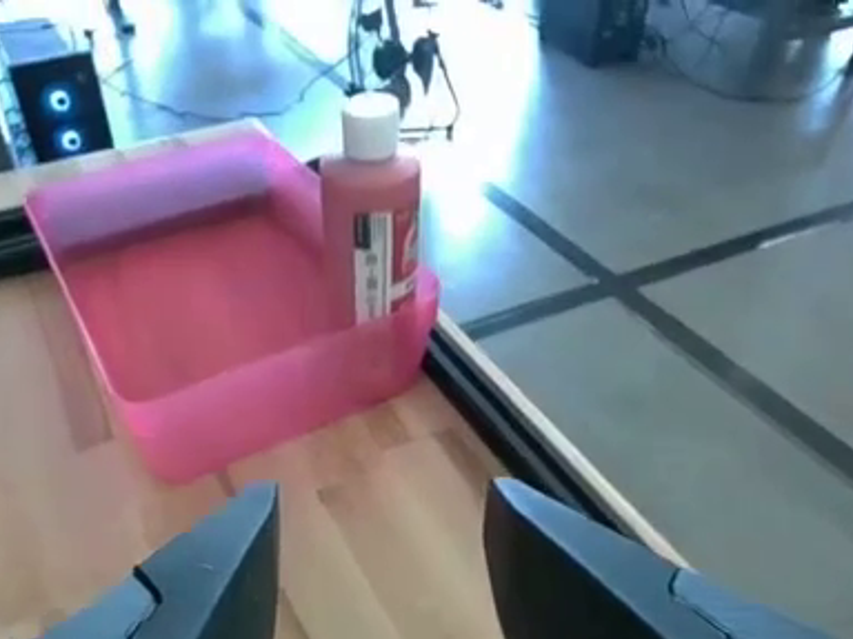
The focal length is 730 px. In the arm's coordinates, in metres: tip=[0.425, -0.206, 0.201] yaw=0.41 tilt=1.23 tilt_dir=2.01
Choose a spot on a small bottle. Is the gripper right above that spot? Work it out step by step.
Small bottle: at (374, 174)
Spot straight below the gripper: below the picture
Gap right in the picture ≈ 0.006 m
Gap up in the picture ≈ 0.252 m
Picture right, in the arm's axes = (cos(yaw), sin(yaw)) = (cos(0.41), sin(0.41)) = (0.917, 0.399)
Picture up, in the arm's axes = (-sin(yaw), cos(yaw)) = (-0.399, 0.917)
Move = gap right * picture right + gap up * picture up = 0.006 * (0.917, 0.399) + 0.252 * (-0.399, 0.917) = (-0.095, 0.233) m
Target = tip + move = (0.425, -0.206) + (-0.095, 0.233) = (0.330, 0.027) m
Distance to move = sqrt((-0.095)^2 + 0.233^2) = 0.252 m
Lined up (within 0.02 m)? 0.252 >= 0.02, so no
